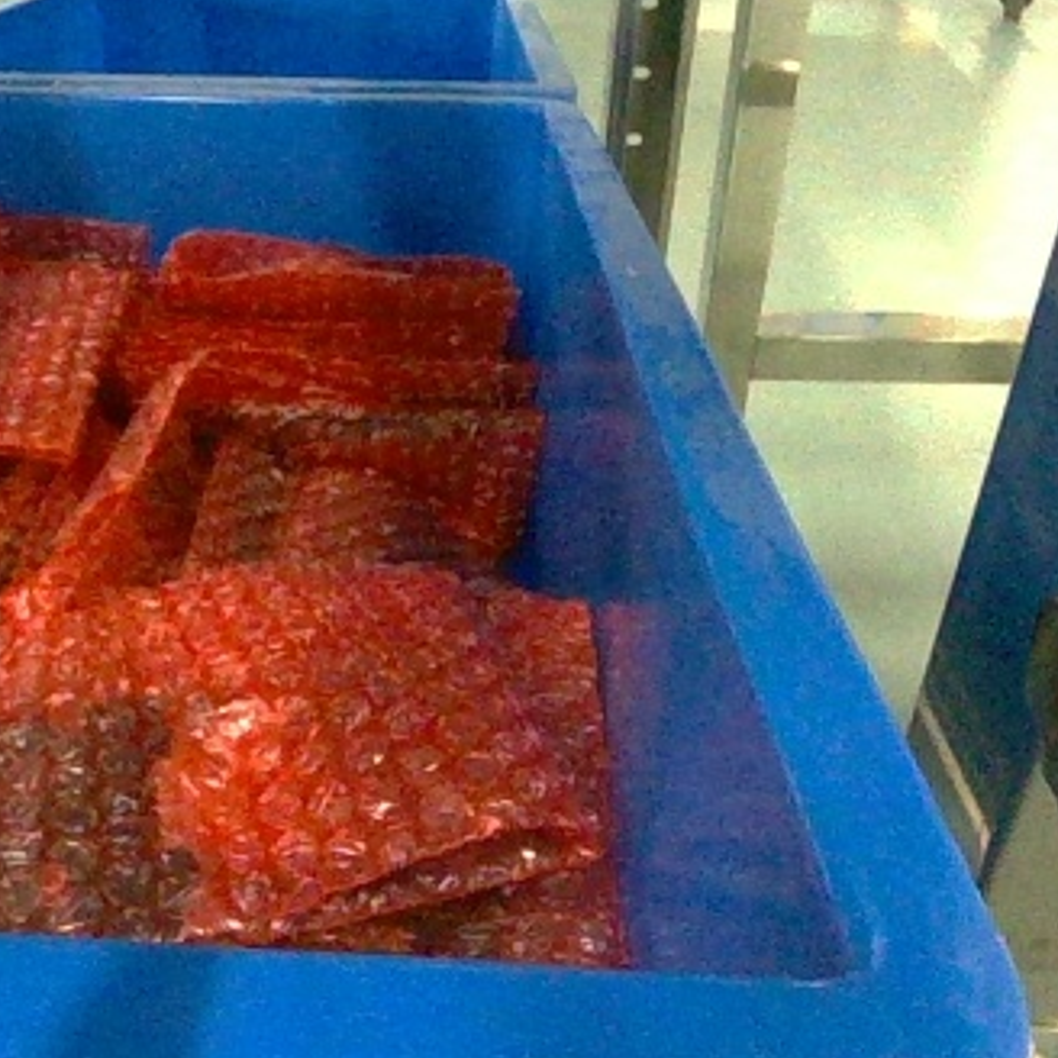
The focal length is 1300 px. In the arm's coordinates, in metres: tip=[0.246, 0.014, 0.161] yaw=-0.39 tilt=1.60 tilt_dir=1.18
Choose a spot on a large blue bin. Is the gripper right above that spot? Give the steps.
Large blue bin: pixel (824, 966)
Spot straight below the gripper: (469, 1025)
Offset right in the image ≈ 0.039 m
Offset up in the image ≈ 0.013 m
Image right, in the arm's axes = (cos(yaw), sin(yaw)) = (cos(-0.39), sin(-0.39)) = (0.925, -0.380)
Image up, in the arm's axes = (-sin(yaw), cos(yaw)) = (0.380, 0.925)
Move = offset right × image right + offset up × image up = 0.039 × (0.925, -0.380) + 0.013 × (0.380, 0.925) = (0.041, -0.003) m
Goal = tip + move = (0.246, 0.014) + (0.041, -0.003) = (0.287, 0.011) m
Distance to move = √(0.041² + (-0.003)²) = 0.041 m
Lined up (within 0.02 m)? 0.041 ≥ 0.02, so no
